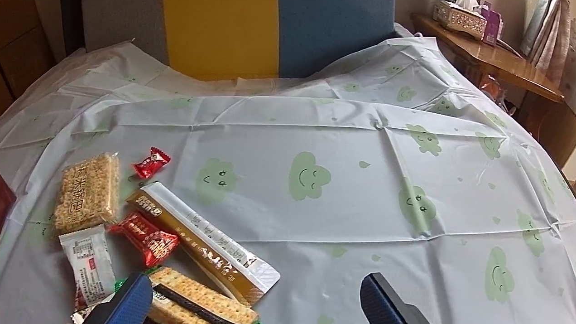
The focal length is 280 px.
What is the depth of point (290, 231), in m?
0.248
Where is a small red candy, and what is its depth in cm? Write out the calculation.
Pixel: (157, 159)
Opposite edges: (137, 175), (163, 152)
Apparent span = √((163 - 137)² + (175 - 152)²) = 35 px
Actual span ≈ 3.9 cm
Distance from the camera = focal length · actual span / apparent span = 280 · 3.9 / 35 = 31.2 cm
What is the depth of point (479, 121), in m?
0.362
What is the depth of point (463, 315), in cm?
17.5
